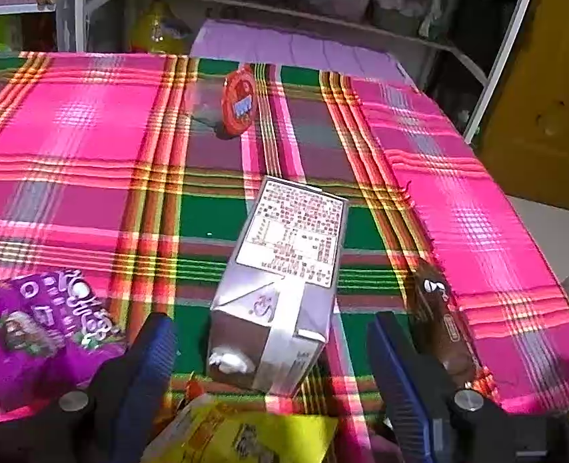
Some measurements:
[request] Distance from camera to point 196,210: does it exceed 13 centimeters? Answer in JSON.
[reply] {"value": true}
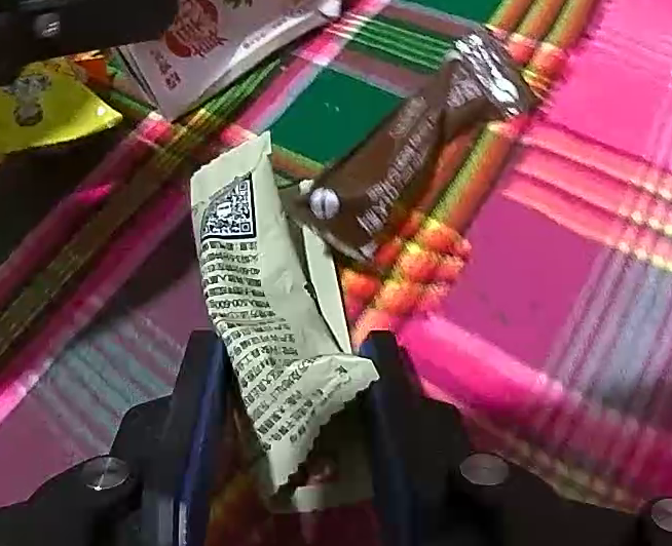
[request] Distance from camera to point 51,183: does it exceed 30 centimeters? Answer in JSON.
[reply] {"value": false}
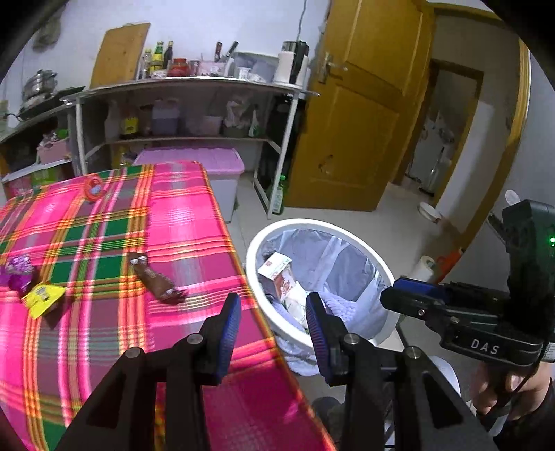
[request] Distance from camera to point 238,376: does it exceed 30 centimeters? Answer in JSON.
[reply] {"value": false}
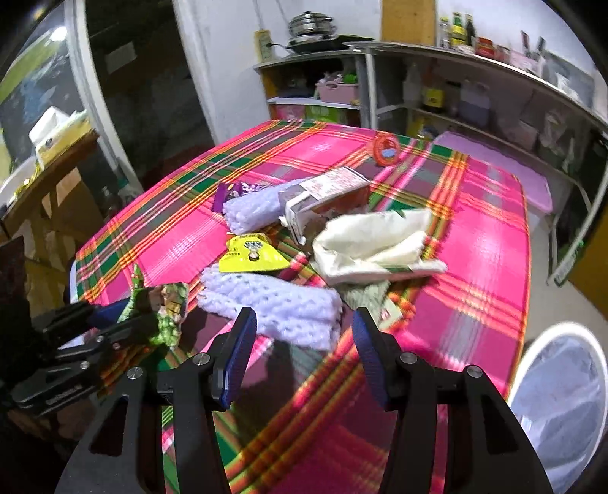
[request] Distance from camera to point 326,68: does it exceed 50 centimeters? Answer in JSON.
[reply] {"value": true}
